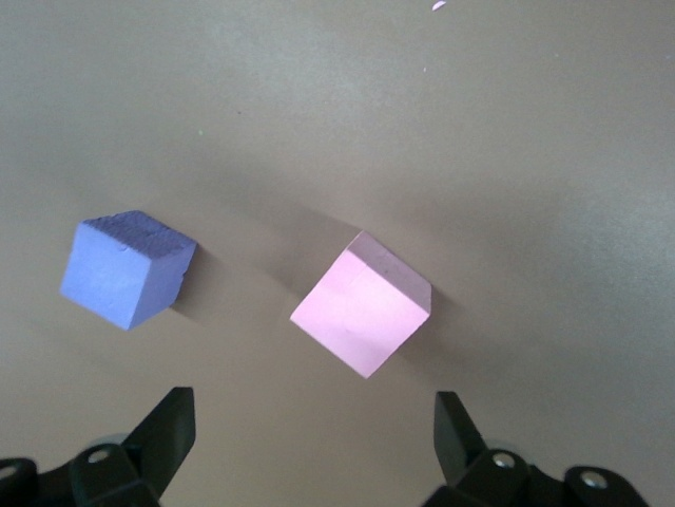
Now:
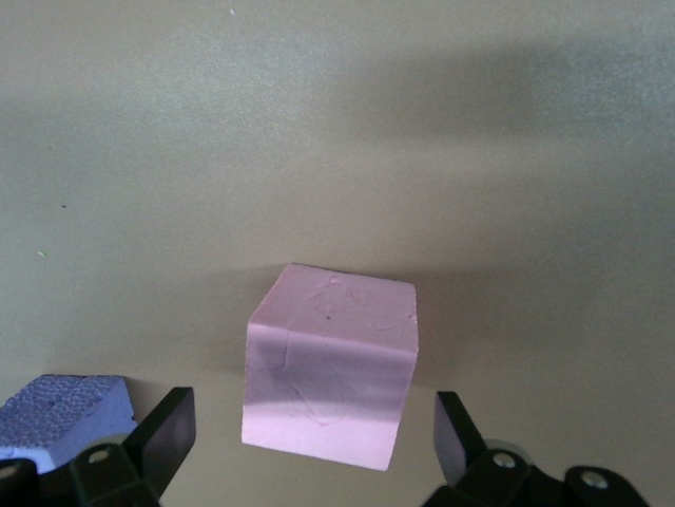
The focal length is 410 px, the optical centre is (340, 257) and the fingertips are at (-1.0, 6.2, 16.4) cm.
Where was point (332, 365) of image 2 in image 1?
[377, 298]
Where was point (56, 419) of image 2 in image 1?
[154, 244]
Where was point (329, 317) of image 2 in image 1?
[386, 272]
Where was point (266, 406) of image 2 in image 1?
[321, 303]
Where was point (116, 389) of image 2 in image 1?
[190, 247]
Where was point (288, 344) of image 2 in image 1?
[361, 273]
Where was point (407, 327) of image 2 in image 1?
[426, 301]
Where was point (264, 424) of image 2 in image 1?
[311, 313]
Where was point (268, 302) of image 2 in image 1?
[355, 243]
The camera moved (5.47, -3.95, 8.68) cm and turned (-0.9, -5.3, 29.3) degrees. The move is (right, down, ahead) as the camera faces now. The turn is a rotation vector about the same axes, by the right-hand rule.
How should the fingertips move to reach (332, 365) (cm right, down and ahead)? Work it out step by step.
Match in image 1: (377, 298)
Lens distortion: small
Without the rotation = (377, 298) rotated by (0.9, 5.3, -29.3) degrees = (428, 259)
Parallax in y = 259 − 365 = -106 px
Pixels from centre = 259 − 257 = 2 px
Depth = (focal length × move down − pixels from centre × move ahead) / parallax = (410 × (-3.95) − 2 × 8.68) / (-106) = (-1619.5 − 17.36) / (-106) = -1636.86 / (-106) = 15.4 cm
Right of the camera = (x − centre x) × depth / focal length = (332 − 340) × 15.4 / 410 = -0.3 cm
Down from the camera = (y − centre y) × depth / focal length = (365 − 257) × 15.4 / 410 = 4.1 cm
Offset = (right, down, depth) − fingertips = (-0.3, 4.1, 15.4) − (-1.0, 6.2, 16.4) = (0.7, -2.1, -1.0) cm
Would the fingertips close on that exact spot? no
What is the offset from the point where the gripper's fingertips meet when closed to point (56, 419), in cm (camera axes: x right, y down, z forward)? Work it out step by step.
Match in image 1: (154, 244)
Lens distortion: small
Without the rotation = (154, 244) rotated by (0.9, 5.3, -29.3) degrees = (212, 318)
Parallax in x = 212 − 56 = 156 px
Pixels from centre = 212 − 340 = -128 px
Depth = (focal length × move right − pixels from centre × move ahead) / parallax = (410 × 5.47 − (-128) × 8.68) / 156 = (2242.7 − (-1111.04)) / 156 = 3353.74 / 156 = 21.5 cm
Right of the camera ≈ -15.1 cm
Down from the camera ≈ 8.6 cm
Offset = (right, down, depth) − fingertips = (-15.1, 8.6, 21.5) − (-1.0, 6.2, 16.4) = (-14.1, 2.4, 5.1) cm
Would the fingertips close on that exact spot? no
